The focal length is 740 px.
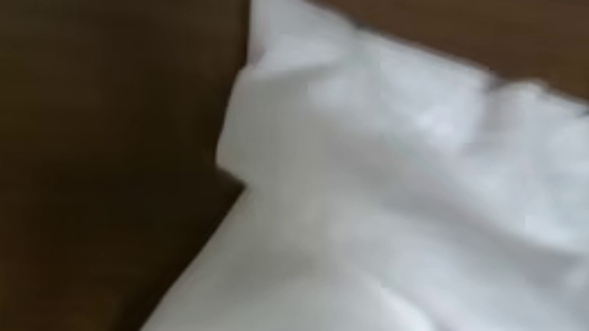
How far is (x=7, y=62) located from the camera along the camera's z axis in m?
0.231

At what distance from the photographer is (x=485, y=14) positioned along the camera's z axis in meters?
0.283

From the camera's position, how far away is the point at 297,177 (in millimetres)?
241

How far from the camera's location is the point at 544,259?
0.252 metres

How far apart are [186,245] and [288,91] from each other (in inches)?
2.51

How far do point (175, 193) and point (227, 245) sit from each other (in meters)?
0.023

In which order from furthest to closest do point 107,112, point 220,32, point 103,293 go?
point 220,32 > point 107,112 > point 103,293

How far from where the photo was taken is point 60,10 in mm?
242

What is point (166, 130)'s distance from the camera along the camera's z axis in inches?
9.27

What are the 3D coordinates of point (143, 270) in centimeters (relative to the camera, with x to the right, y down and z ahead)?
(-4.6, 3.2, 21.7)

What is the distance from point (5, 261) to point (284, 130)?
97 mm

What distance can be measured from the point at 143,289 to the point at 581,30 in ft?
0.623

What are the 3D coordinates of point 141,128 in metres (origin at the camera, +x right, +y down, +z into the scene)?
(-0.049, -0.011, 0.234)

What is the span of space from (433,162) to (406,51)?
0.042 m

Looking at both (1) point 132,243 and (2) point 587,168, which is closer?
(1) point 132,243

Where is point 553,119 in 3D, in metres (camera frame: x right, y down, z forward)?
(0.092, -0.016, 0.273)

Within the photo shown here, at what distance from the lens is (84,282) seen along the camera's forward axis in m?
0.212

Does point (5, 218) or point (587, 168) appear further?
point (587, 168)

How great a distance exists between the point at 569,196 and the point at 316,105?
94 mm

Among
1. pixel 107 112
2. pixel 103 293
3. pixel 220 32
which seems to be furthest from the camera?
pixel 220 32

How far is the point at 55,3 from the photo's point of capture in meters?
0.242

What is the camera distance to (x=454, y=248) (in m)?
0.245

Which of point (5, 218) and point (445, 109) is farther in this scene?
point (445, 109)
